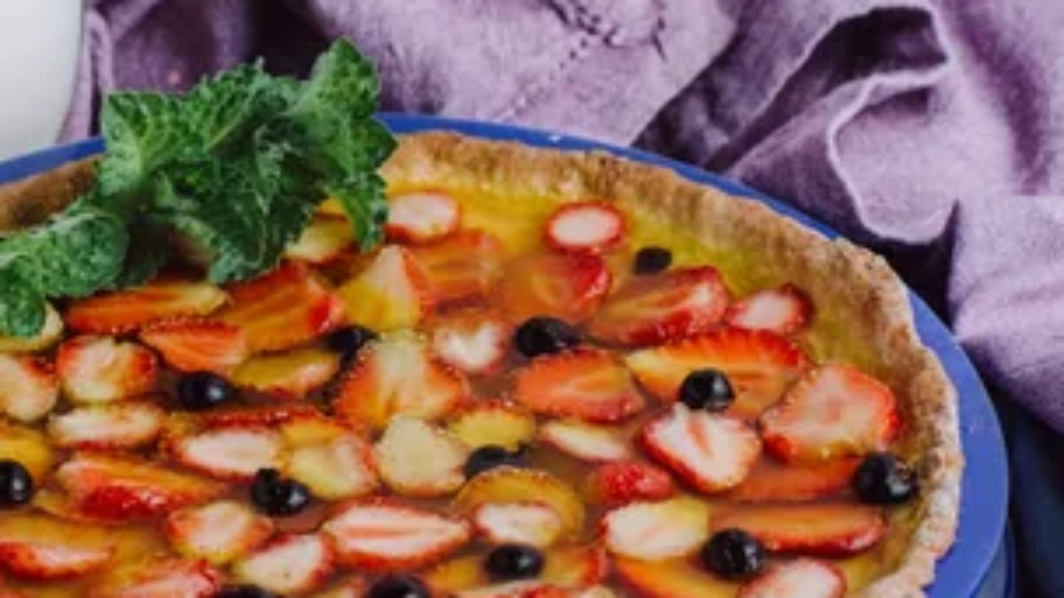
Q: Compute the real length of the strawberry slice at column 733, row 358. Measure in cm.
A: 3.9 centimetres
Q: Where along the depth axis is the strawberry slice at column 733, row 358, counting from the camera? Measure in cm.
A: 110.1 centimetres
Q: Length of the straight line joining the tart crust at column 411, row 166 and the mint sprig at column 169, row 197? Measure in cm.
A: 7.1 centimetres
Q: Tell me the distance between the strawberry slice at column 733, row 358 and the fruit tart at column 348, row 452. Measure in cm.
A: 9.3 centimetres
